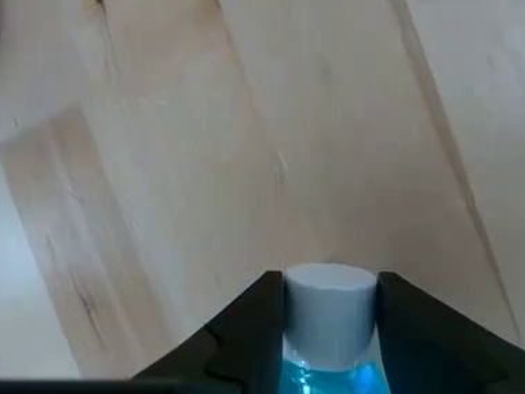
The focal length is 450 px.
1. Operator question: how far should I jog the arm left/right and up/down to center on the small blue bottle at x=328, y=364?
Left: 2 millimeters / down: 9 millimeters
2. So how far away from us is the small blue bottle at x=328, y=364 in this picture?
97 millimeters
